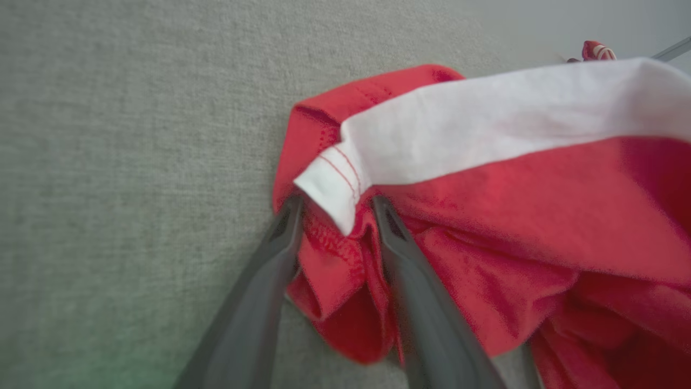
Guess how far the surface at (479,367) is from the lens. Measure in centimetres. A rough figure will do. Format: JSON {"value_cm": 5}
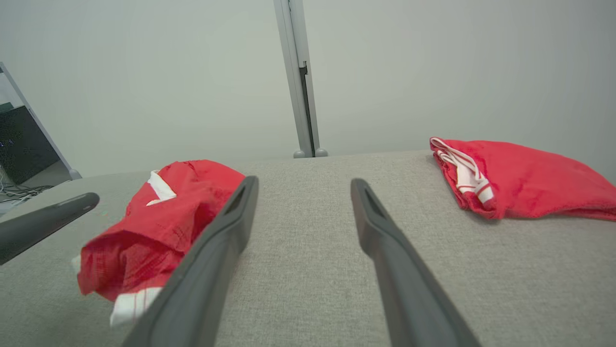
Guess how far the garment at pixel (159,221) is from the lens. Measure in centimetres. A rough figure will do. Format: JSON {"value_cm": 19}
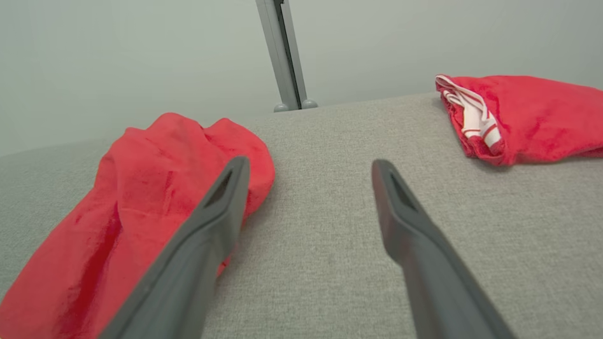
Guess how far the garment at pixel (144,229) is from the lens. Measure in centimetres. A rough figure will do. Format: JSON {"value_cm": 21}
